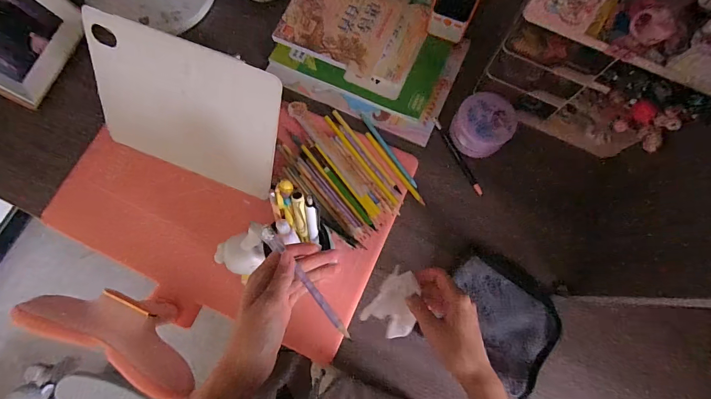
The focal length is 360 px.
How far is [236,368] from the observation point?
28.6 centimetres

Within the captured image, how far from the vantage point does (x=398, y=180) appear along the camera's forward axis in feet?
1.75

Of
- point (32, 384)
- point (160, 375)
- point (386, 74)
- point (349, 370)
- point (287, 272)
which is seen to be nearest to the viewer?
point (287, 272)

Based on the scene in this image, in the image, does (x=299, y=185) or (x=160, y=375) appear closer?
(x=160, y=375)

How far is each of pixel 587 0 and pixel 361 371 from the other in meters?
0.51

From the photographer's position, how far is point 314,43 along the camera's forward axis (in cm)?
55.5

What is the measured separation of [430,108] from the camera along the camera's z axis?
569 mm

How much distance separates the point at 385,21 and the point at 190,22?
1.095 feet

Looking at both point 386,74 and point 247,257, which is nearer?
point 247,257

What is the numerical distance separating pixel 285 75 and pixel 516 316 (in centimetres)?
48.5

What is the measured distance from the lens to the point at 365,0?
562 mm

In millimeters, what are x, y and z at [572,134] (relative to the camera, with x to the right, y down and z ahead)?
(329, -99, 547)

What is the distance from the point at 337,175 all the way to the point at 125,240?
1.068 ft

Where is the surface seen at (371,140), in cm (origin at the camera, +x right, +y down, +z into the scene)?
(2.4, -9.1, 54.9)

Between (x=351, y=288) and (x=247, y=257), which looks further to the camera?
(x=351, y=288)

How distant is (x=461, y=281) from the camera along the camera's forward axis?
492mm

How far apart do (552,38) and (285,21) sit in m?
0.38

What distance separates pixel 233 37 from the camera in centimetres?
64.6

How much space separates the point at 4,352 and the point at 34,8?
1.18m

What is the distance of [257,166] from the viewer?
1.608 ft

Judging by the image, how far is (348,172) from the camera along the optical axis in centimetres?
52.8

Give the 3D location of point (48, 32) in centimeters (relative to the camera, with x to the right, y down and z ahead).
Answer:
(-48.5, -26.3, 55.3)

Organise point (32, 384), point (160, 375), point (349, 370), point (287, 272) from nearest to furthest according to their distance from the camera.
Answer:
1. point (287, 272)
2. point (160, 375)
3. point (349, 370)
4. point (32, 384)
